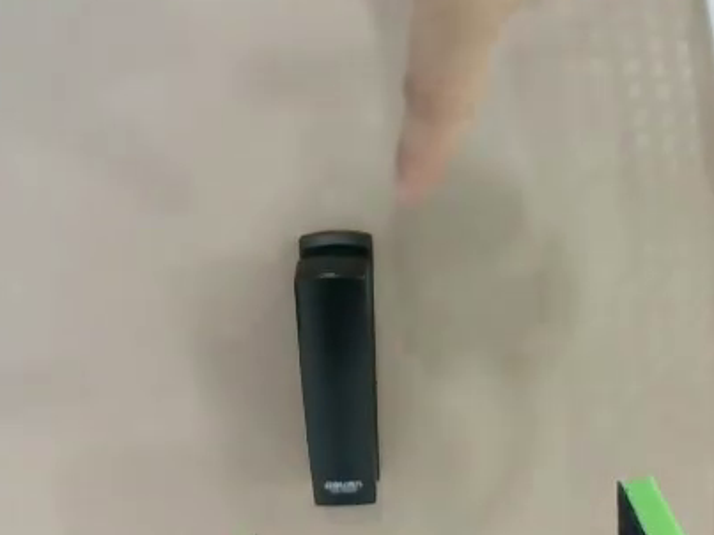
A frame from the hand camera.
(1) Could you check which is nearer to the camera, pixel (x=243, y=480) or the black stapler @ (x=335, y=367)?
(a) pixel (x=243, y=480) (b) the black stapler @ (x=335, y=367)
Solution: (b) the black stapler @ (x=335, y=367)
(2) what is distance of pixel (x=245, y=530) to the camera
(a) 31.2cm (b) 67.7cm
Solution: (a) 31.2cm
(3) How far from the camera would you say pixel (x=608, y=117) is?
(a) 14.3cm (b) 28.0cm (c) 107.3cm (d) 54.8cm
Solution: (b) 28.0cm
